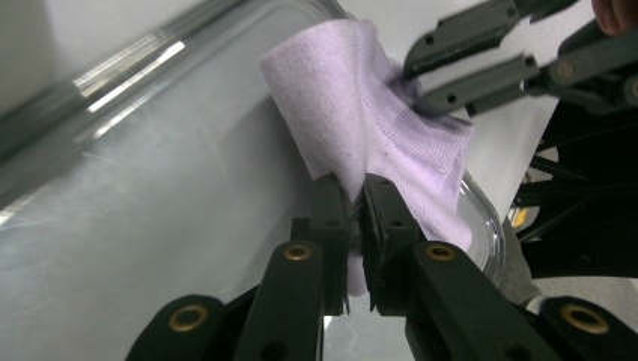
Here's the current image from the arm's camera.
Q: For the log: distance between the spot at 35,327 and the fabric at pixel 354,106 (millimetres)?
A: ~106 mm
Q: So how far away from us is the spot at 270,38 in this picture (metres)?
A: ~0.141 m
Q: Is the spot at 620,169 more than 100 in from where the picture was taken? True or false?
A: false
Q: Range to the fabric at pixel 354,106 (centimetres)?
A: ~8.7 cm
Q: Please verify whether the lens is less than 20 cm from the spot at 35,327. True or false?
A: true
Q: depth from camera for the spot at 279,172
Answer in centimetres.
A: ~13.4 cm
